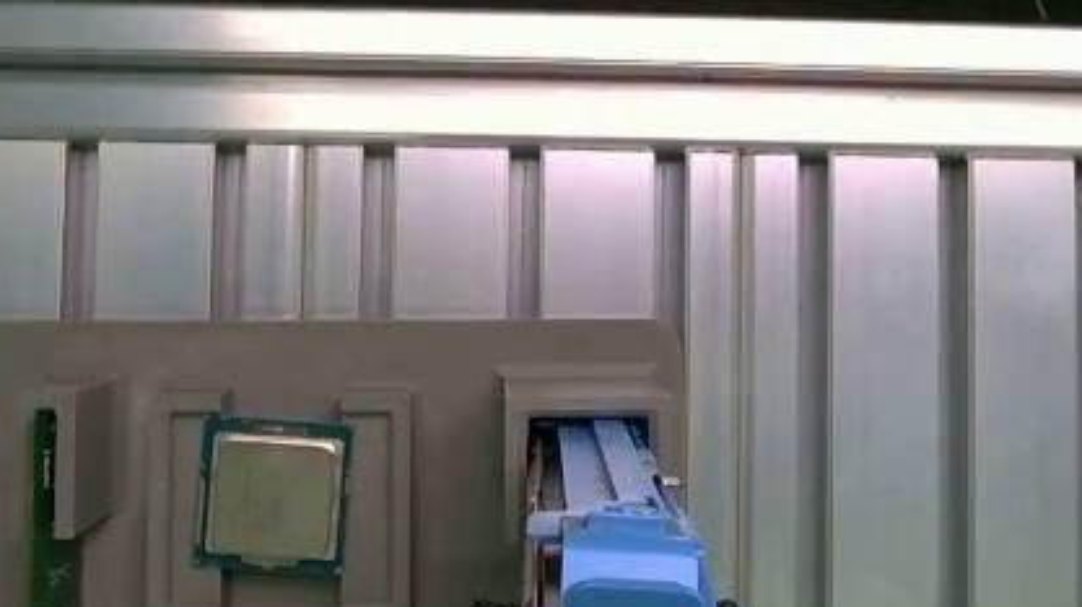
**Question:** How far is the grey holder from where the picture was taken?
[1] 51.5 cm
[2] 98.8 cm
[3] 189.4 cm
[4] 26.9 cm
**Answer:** 4

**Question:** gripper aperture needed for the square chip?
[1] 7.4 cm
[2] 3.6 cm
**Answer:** 2

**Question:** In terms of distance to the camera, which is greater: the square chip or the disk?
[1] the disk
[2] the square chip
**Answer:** 2

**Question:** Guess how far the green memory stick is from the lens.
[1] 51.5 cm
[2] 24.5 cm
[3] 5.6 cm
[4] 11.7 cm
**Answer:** 2

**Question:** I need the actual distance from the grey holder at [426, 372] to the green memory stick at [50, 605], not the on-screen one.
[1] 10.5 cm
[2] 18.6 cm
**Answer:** 1

